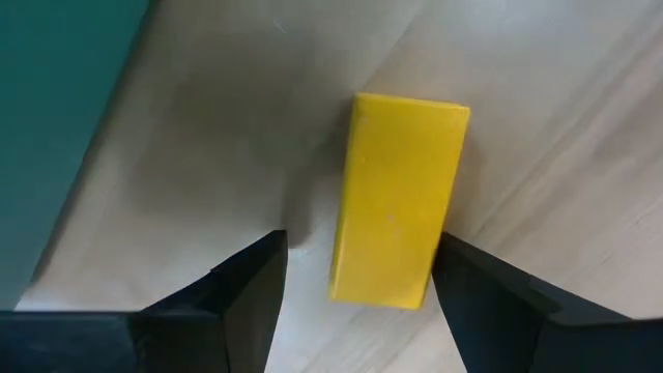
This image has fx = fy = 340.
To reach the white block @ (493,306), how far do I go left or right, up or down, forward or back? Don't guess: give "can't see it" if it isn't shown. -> can't see it
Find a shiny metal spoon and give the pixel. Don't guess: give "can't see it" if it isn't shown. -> can't see it
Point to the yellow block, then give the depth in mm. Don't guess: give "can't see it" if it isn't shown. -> (399,200), 90 millimetres
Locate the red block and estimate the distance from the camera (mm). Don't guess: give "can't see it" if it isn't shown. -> can't see it
